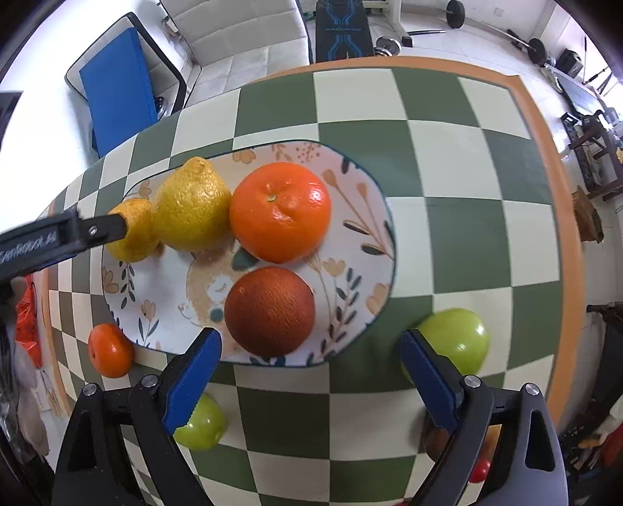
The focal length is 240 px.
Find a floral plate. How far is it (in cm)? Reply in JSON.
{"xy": [362, 218], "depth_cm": 15.5}
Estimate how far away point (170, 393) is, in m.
0.062
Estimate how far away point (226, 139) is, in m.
0.197
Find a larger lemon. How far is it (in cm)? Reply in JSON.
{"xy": [191, 207], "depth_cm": 13.2}
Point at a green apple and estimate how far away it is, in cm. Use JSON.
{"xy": [459, 339], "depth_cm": 11.4}
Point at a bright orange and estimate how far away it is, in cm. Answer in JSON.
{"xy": [280, 211], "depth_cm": 12.3}
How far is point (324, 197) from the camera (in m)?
0.132
